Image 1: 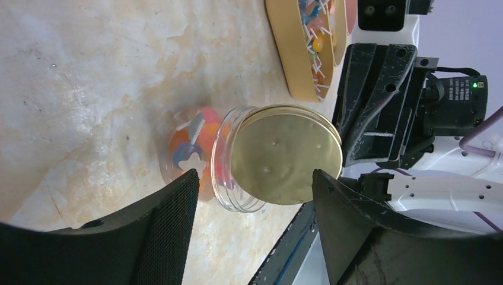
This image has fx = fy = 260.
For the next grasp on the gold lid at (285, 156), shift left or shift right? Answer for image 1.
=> right
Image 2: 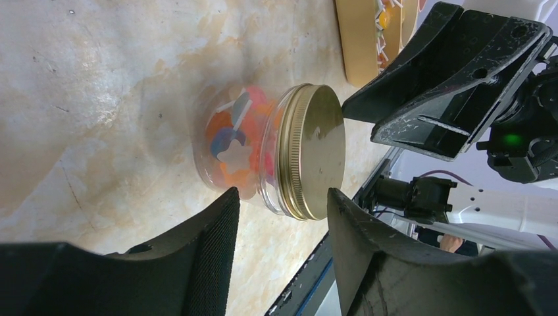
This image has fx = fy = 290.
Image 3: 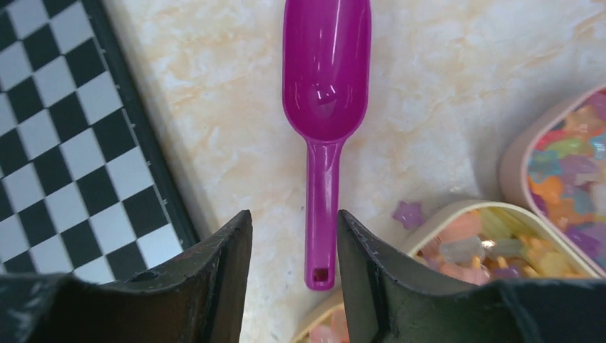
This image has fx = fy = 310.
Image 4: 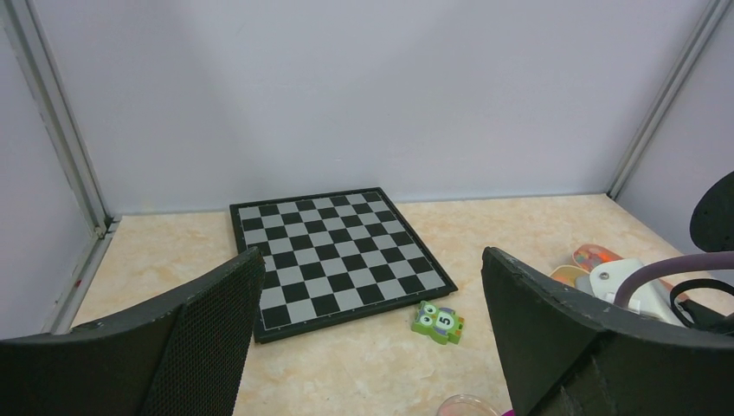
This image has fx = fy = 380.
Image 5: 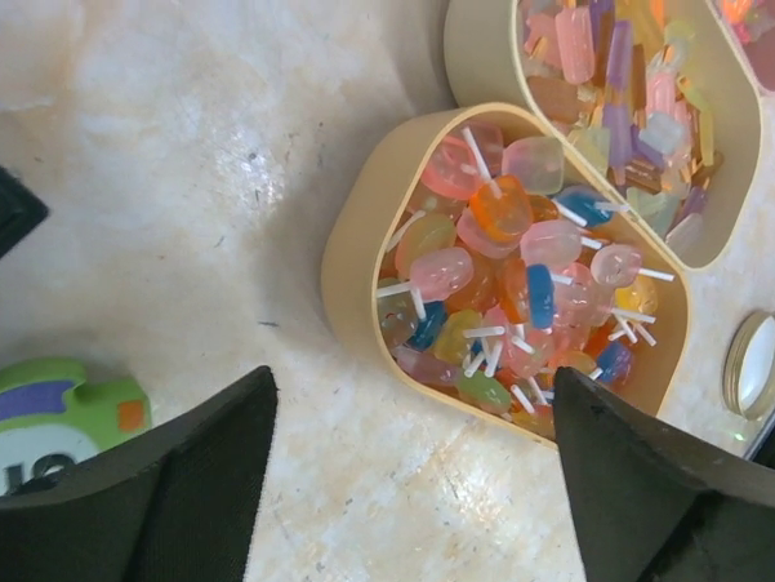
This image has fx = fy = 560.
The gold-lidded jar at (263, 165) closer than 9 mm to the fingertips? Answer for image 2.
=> no
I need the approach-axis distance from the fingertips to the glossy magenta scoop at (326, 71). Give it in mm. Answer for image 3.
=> 103 mm
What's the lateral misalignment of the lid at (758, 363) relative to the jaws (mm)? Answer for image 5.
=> 268 mm to the right
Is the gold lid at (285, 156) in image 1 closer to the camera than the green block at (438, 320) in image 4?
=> yes
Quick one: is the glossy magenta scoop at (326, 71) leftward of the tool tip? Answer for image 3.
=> no
